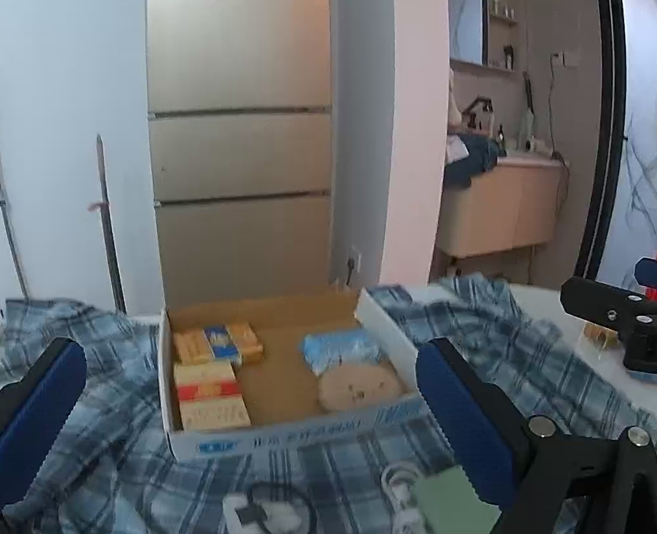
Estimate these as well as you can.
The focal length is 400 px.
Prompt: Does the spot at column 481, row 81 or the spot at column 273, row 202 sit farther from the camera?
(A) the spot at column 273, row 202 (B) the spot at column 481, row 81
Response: B

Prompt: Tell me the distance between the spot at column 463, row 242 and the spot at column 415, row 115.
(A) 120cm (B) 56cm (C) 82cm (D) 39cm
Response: B

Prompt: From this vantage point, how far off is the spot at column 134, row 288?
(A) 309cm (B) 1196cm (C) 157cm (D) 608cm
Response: C

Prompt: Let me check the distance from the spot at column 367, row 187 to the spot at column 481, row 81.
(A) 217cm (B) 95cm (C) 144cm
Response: B

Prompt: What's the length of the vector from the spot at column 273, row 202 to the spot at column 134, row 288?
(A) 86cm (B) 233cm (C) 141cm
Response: A

